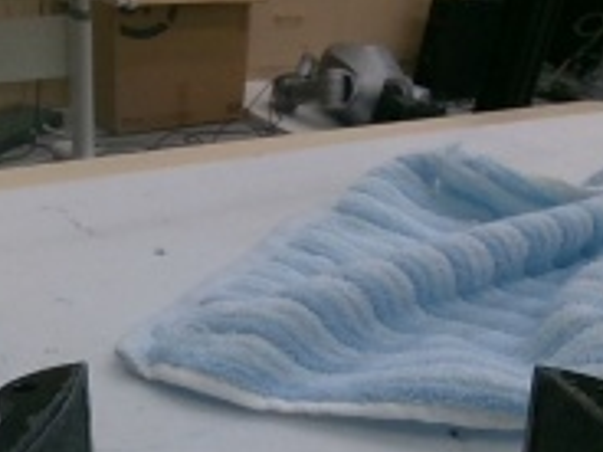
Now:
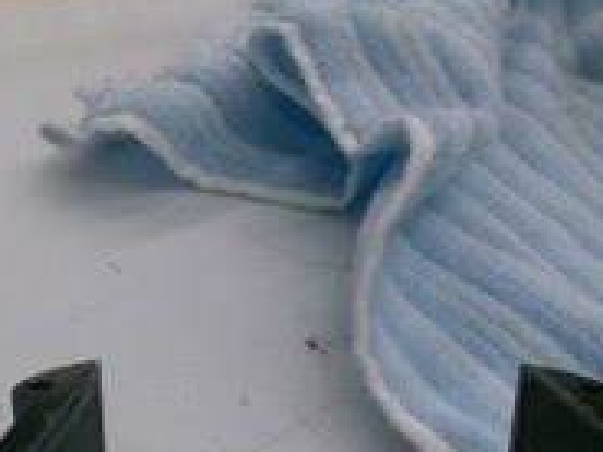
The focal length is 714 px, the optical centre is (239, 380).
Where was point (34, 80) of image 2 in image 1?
[211, 230]
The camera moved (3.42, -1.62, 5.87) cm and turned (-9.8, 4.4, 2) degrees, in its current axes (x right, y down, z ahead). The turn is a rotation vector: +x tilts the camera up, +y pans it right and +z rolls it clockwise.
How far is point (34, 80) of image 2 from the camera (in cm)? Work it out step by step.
Same point in image 1: (211, 230)
Lens distortion: small
Without the rotation = (211, 230) rotated by (9.8, -4.4, -2) degrees = (145, 97)
Disparity in x = 145 - 34 = 111 px
Pixels from centre = 145 - 239 = -94 px
Depth = (focal length * move right - pixels from centre * move ahead) / disparity = (714 * 3.42 - (-94) * 5.87) / 111 = (2441.88 - (-551.78)) / 111 = 2993.66 / 111 = 27.0 cm
